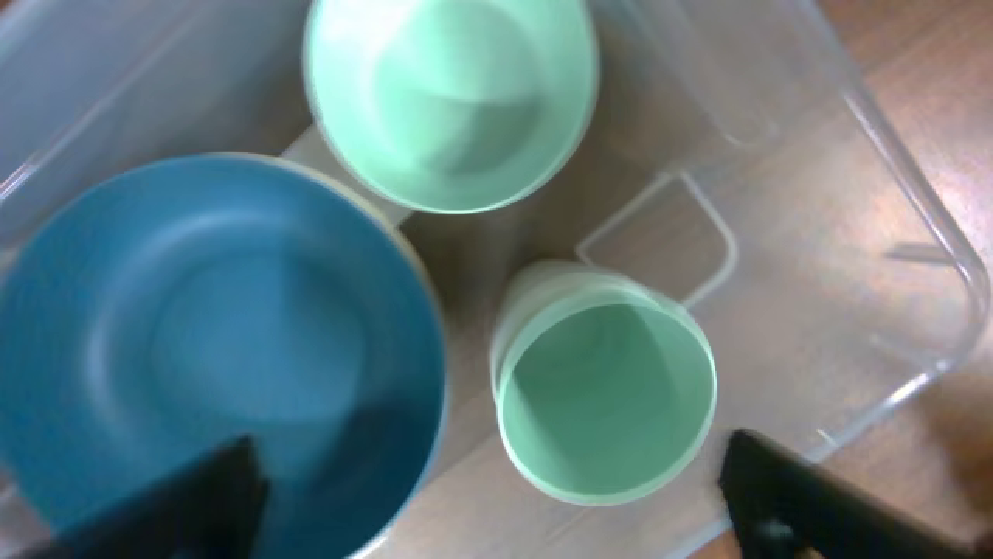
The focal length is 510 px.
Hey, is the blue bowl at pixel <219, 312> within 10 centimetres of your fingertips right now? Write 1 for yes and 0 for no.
0
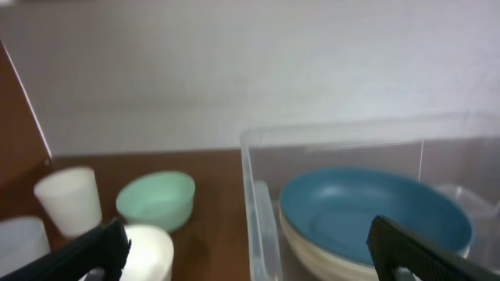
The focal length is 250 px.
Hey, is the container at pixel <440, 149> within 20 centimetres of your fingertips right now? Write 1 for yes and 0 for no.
0
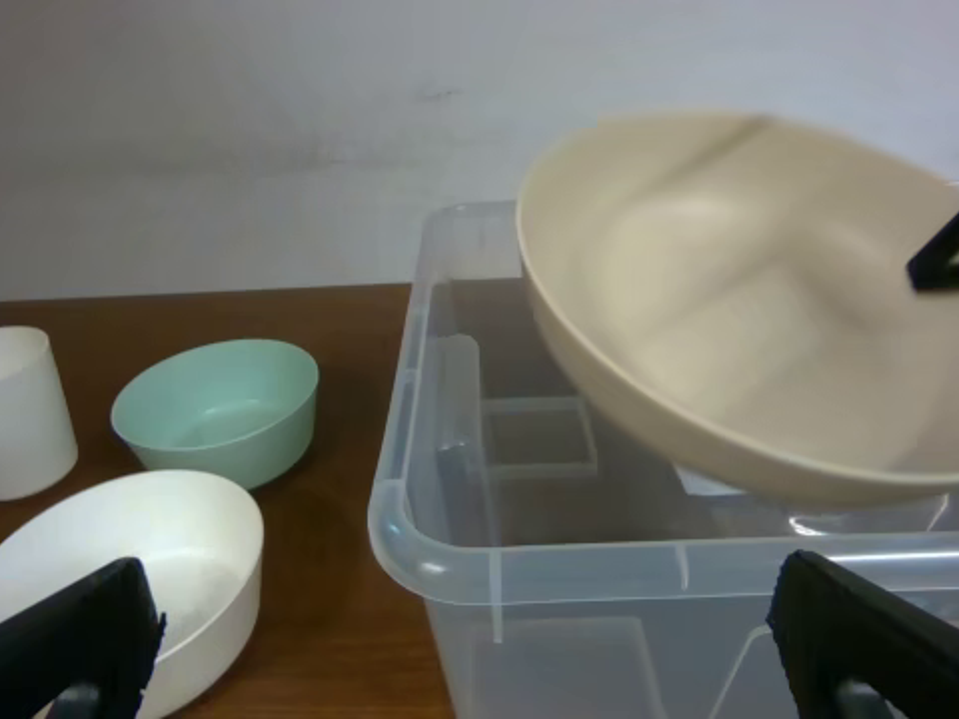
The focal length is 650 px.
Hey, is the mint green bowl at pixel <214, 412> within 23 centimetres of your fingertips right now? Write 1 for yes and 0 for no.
0
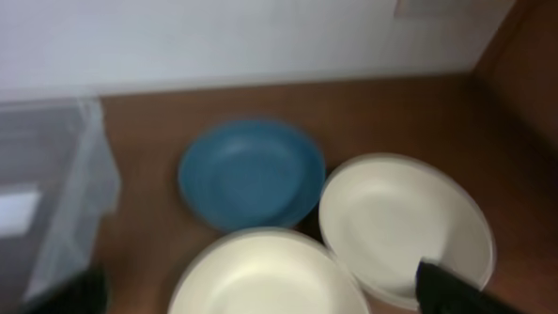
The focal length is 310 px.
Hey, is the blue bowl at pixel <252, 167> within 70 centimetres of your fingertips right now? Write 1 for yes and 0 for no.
1
